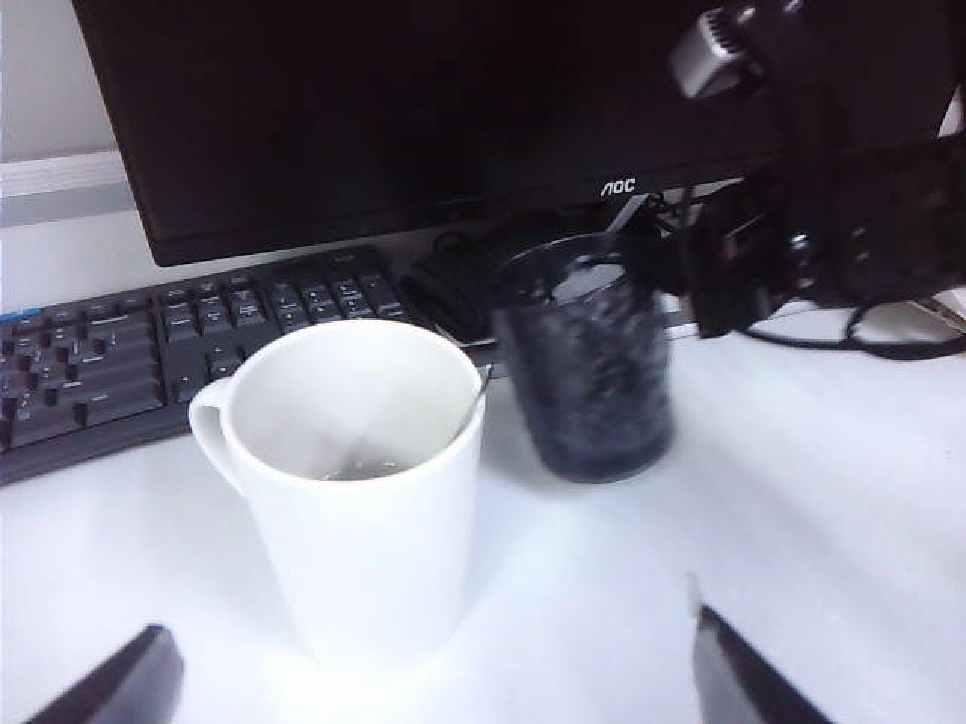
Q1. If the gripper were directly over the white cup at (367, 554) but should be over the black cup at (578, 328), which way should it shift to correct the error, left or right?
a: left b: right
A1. b

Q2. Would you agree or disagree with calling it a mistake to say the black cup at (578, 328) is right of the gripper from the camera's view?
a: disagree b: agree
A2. a

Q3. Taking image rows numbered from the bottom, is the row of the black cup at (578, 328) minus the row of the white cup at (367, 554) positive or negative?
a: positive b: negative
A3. a

